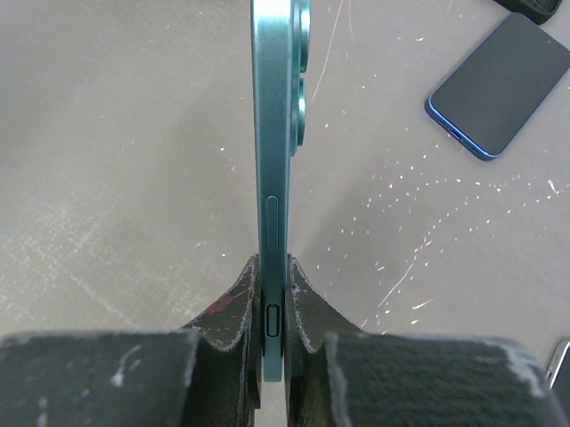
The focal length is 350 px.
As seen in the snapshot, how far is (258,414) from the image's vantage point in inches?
2.63

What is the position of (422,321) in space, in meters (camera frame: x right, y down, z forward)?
(0.089, 0.068, 0.224)

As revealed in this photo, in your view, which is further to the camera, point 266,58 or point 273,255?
point 273,255

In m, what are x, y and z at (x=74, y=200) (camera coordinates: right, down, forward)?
(-0.130, -0.010, 0.213)

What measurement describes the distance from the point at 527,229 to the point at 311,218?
0.542 feet

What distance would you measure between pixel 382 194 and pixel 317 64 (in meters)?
0.114

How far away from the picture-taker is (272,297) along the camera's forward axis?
10.4 cm

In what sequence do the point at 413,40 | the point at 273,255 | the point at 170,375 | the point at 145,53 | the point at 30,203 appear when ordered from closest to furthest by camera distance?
the point at 170,375 → the point at 273,255 → the point at 30,203 → the point at 145,53 → the point at 413,40

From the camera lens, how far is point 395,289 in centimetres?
22.8

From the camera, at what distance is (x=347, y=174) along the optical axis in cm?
24.7

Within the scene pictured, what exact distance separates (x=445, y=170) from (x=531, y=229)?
77 millimetres

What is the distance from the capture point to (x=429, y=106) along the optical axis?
27.0 centimetres

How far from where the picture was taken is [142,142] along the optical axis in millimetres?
231

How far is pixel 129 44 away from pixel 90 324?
0.194m

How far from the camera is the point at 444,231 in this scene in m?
0.246

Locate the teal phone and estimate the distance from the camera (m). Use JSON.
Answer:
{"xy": [272, 160], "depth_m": 0.078}

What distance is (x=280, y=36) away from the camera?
63 millimetres

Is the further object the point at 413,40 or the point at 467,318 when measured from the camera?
the point at 413,40
